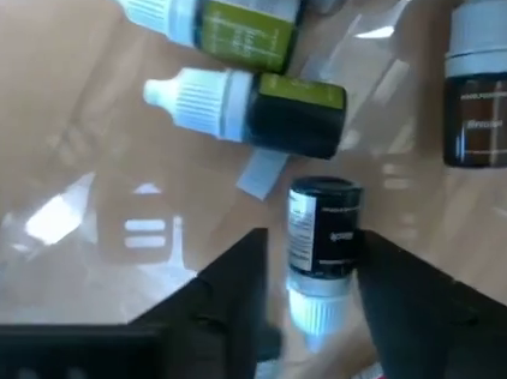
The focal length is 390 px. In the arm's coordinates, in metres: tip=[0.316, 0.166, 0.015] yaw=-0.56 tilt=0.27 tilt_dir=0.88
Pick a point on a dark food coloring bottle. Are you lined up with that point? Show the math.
Dark food coloring bottle: pixel (322, 229)
Where the gripper would land: (319, 250)
Gap right in the picture: about -0.002 m
Gap up in the picture: about 0.008 m
Picture right, in the arm's axes = (cos(yaw), sin(yaw)) = (cos(-0.56), sin(-0.56)) = (0.847, -0.531)
Picture up, in the arm's axes = (-sin(yaw), cos(yaw)) = (0.531, 0.847)
Move = gap right * picture right + gap up * picture up = -0.002 * (0.847, -0.531) + 0.008 * (0.531, 0.847) = (0.003, 0.008) m
New position = tip + move = (0.316, 0.166) + (0.003, 0.008) = (0.319, 0.174) m
Length of the move = sqrt(0.003^2 + 0.008^2) = 0.009 m
Lined up (within 0.02 m)? 0.009 < 0.02, so yes
